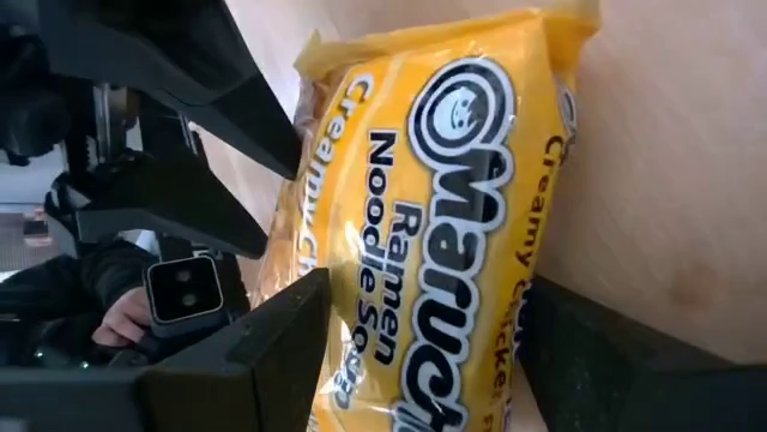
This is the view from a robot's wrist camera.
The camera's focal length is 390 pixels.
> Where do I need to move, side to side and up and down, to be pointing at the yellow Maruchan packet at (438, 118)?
right by 0.0 in; up by 1.8 in
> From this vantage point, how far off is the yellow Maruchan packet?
3.1 in
